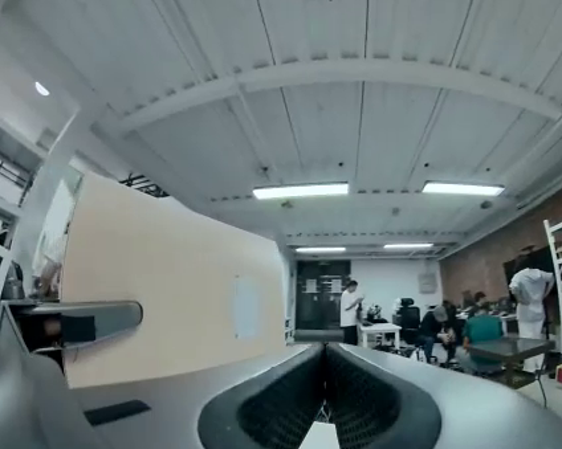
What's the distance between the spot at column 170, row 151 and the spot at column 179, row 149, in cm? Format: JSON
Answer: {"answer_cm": 17.6}
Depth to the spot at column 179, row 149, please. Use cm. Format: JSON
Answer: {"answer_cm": 269.0}
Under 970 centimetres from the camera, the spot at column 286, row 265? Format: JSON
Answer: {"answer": true}
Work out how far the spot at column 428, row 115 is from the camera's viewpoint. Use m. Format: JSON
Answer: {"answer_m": 1.651}
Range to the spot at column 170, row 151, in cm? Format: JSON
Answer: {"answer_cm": 274.1}
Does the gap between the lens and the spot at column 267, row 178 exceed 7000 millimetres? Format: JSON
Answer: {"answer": false}
